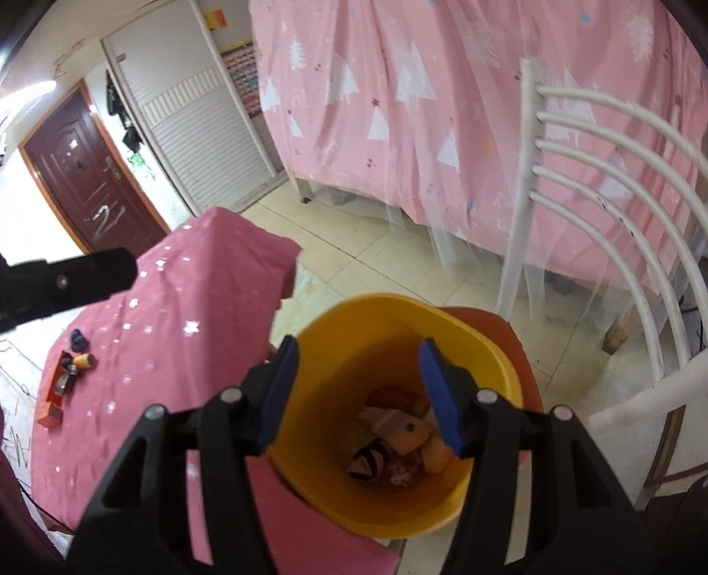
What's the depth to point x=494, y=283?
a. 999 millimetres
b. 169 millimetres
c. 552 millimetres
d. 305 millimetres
a
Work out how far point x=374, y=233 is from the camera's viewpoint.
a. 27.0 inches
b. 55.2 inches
b
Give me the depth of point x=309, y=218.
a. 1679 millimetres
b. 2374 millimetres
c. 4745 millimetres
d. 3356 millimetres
a
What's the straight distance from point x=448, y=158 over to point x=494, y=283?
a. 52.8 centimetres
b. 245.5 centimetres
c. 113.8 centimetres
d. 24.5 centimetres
a
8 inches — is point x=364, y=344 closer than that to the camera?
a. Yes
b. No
b
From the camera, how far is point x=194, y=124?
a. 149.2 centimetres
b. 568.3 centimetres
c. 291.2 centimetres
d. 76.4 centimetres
a
